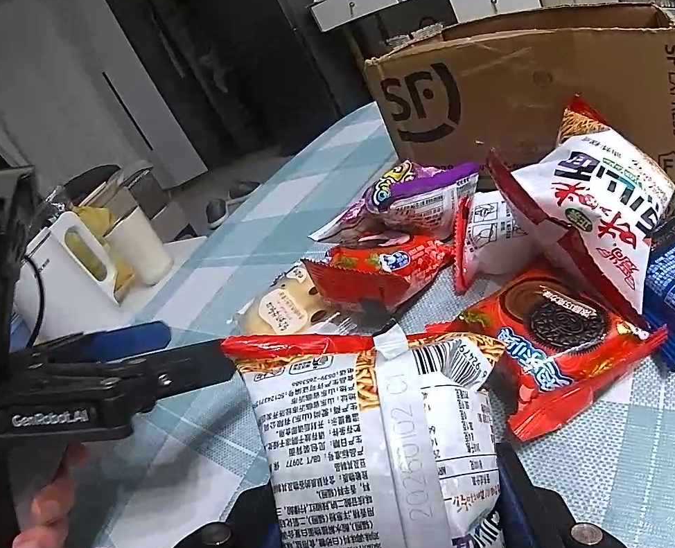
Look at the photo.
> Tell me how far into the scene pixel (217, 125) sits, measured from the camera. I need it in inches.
102.4 in from the camera.
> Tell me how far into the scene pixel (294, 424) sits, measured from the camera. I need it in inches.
3.9 in from the camera.
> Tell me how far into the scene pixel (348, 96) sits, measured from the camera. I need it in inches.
83.0 in from the camera.
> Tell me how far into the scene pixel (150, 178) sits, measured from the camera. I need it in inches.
68.7 in from the camera.
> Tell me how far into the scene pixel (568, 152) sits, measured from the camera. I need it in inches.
5.9 in from the camera.
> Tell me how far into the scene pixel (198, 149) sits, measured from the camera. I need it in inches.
111.8 in from the camera.
